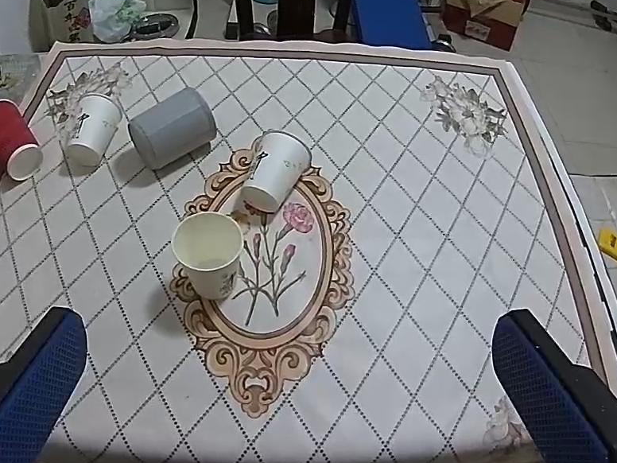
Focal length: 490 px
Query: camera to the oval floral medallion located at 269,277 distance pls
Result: I'd say 22.8 in.
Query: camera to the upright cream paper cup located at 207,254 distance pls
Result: I'd say 20.0 in.
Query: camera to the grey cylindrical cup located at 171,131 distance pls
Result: I'd say 25.4 in.
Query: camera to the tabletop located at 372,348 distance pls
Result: I'd say 20.5 in.
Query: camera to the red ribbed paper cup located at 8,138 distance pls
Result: I'd say 24.7 in.
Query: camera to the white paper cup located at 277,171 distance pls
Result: I'd say 24.3 in.
